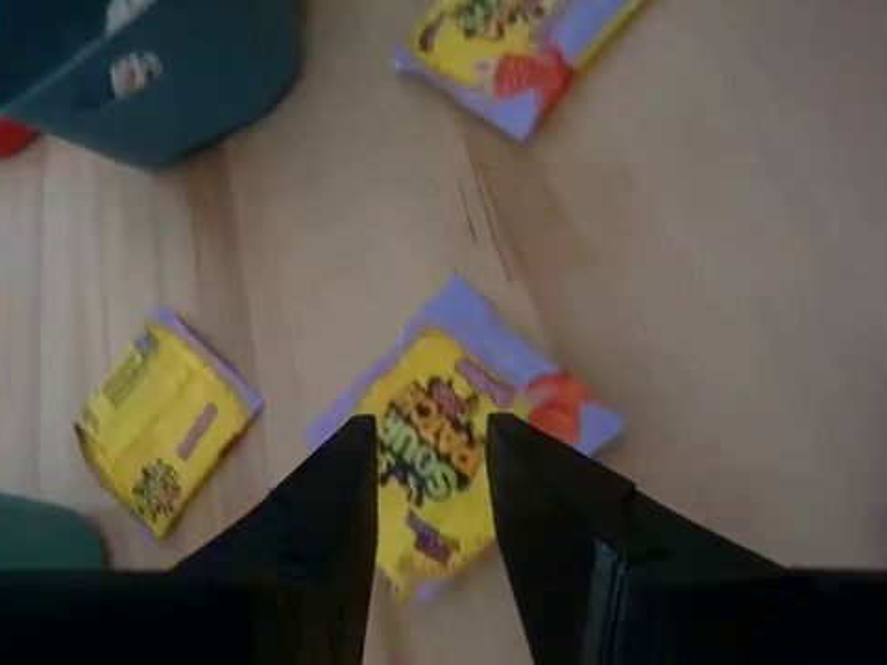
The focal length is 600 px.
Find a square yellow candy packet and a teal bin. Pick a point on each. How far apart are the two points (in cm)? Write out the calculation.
Square yellow candy packet: pixel (170, 409), depth ≈ 25.3 cm
Teal bin: pixel (224, 43), depth ≈ 24.2 cm
Gap across the image ≈ 15.2 cm
Depth gap = 25.3 - 24.2 = 1.1 cm
Total distance = √(gap across the image² + depth gap²) = √(15.2² + 1.1²) = 15.2 cm
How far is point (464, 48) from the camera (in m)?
0.226
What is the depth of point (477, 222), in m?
0.215
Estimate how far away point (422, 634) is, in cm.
18.5
